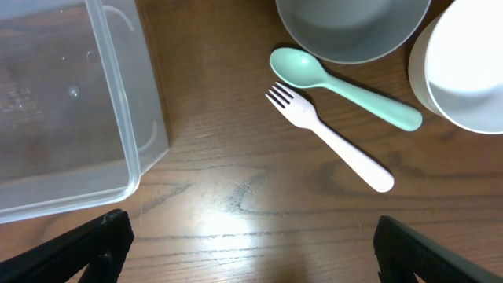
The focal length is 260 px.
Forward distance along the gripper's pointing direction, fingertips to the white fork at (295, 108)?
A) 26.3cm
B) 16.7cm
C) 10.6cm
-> B
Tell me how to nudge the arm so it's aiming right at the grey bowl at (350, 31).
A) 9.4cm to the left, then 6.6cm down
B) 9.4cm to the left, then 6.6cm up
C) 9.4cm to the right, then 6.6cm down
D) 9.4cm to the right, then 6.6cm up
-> D
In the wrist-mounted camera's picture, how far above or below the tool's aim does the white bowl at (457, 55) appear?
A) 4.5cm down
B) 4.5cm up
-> B
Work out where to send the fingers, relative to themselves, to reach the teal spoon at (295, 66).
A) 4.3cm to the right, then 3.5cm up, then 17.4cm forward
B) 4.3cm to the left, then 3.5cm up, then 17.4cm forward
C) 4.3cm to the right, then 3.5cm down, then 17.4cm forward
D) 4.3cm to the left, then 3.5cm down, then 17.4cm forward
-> A
